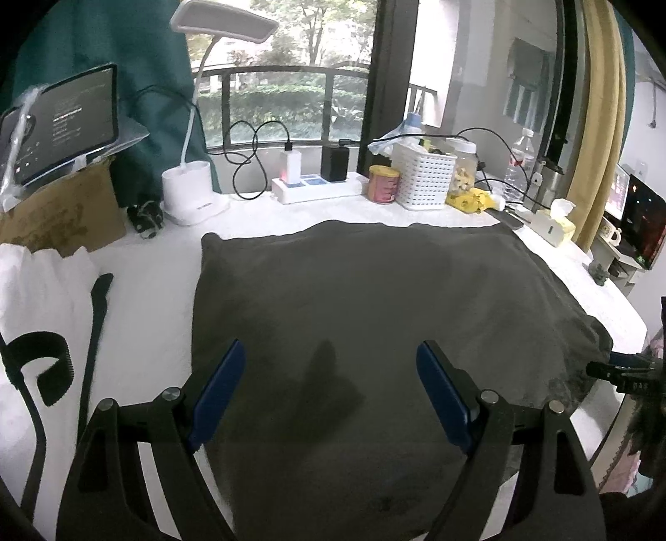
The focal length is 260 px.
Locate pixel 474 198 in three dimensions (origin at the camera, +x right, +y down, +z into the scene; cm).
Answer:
(28.6, -15.6, 43.8)

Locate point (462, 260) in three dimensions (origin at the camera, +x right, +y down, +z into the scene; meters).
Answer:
(0.172, -0.021, 0.305)

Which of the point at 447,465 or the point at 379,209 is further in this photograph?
the point at 379,209

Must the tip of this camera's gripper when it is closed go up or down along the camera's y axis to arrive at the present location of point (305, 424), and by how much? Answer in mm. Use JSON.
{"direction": "down", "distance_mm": 61}

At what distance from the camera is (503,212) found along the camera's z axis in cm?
47.6

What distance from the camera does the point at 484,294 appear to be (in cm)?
26.3

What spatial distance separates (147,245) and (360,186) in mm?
379

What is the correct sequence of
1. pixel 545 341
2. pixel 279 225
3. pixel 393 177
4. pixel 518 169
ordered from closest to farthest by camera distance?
1. pixel 545 341
2. pixel 279 225
3. pixel 393 177
4. pixel 518 169

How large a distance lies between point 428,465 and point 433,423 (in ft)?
0.11

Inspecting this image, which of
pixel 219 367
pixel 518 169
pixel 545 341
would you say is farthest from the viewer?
pixel 518 169

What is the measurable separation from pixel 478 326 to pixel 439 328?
0.05m

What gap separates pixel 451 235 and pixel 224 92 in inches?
18.65

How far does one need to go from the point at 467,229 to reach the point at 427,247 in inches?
5.58

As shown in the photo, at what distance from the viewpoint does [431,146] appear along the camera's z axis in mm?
428

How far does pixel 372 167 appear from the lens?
434mm

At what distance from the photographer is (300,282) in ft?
0.82

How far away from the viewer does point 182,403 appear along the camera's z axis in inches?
2.51

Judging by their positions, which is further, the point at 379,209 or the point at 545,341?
the point at 379,209

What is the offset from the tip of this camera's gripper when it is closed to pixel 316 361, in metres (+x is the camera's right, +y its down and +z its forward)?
(-0.011, 0.029, 0.054)

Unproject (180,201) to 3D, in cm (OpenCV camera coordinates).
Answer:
(-23.6, -11.7, 33.7)

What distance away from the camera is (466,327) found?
8.97 inches

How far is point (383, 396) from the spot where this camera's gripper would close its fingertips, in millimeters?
74

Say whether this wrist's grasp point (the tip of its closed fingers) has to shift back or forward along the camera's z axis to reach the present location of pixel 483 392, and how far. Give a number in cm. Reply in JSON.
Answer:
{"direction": "back", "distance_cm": 6.3}

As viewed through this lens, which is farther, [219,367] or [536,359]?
[536,359]

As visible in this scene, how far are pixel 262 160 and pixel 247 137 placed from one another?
0.176ft

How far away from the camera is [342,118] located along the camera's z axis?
486 millimetres

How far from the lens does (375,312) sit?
0.764 feet
